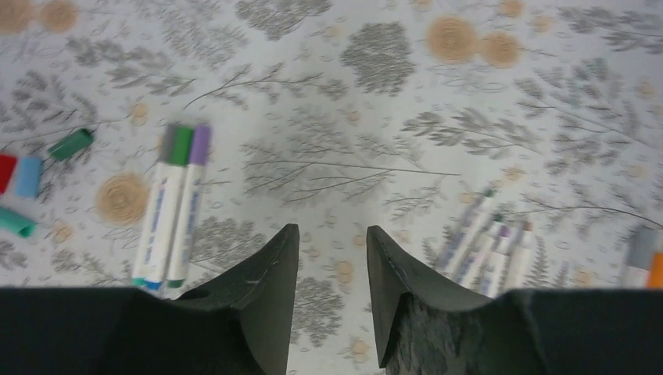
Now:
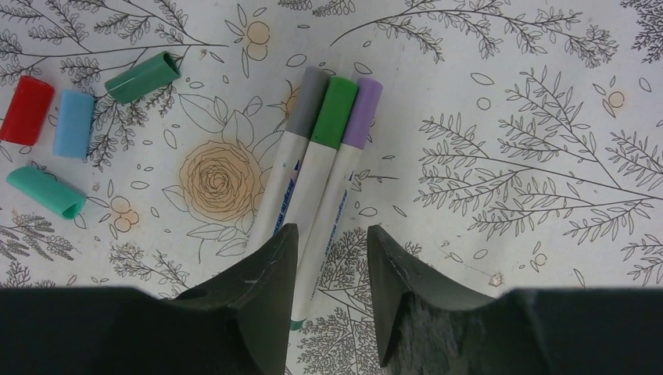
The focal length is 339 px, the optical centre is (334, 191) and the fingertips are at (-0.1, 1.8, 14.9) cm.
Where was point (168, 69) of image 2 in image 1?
[84, 137]
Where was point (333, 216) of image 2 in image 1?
[188, 210]
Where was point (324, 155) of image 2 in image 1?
[178, 172]
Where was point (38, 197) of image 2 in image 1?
[3, 225]
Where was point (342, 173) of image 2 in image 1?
[190, 182]
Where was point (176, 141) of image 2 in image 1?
[93, 179]
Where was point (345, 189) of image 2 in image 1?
[194, 191]
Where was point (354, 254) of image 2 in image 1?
[210, 234]
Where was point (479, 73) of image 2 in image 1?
[270, 113]
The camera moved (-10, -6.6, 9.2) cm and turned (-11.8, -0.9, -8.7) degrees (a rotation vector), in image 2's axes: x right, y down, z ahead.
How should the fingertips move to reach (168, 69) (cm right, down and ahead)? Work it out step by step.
Same point in image 1: (84, 137)
Lens distortion: small
Without the rotation = (84, 137) rotated by (11.8, 0.9, 8.7) degrees = (92, 23)
Disparity in x = 92 - 168 = -76 px
Pixels from centre = 92 - 334 = -242 px
Depth = (focal length * move right - pixels from centre * move ahead) / disparity = (339 * (-10) - (-242) * 9.2) / (-76) = (-3390 - (-2226.4)) / (-76) = -1163.6 / (-76) = 15.3 cm
Right of the camera = (x - centre x) * depth / focal length = (168 - 334) * 15.3 / 339 = -7.5 cm
Down from the camera = (y - centre y) * depth / focal length = (69 - 191) * 15.3 / 339 = -5.5 cm
Offset = (right, down, depth) - fingertips = (-7.5, -5.5, 15.3) - (-0.1, 1.8, 14.9) = (-7.4, -7.3, 0.4) cm
Is that point where the fingertips would close? no
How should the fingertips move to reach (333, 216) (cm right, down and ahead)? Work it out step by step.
Same point in image 1: (188, 210)
Lens distortion: small
Without the rotation = (188, 210) rotated by (11.8, 0.9, 8.7) degrees = (196, 118)
Disparity in x = 196 - 333 = -137 px
Pixels from centre = 196 - 334 = -138 px
Depth = (focal length * move right - pixels from centre * move ahead) / disparity = (339 * (-10) - (-138) * 9.2) / (-137) = (-3390 - (-1269.6)) / (-137) = -2120.4 / (-137) = 15.5 cm
Right of the camera = (x - centre x) * depth / focal length = (333 - 334) * 15.5 / 339 = 0.0 cm
Down from the camera = (y - centre y) * depth / focal length = (216 - 191) * 15.5 / 339 = 1.1 cm
Offset = (right, down, depth) - fingertips = (0.0, 1.1, 15.5) - (-0.1, 1.8, 14.9) = (0.1, -0.7, 0.6) cm
Is that point where the fingertips would close? maybe
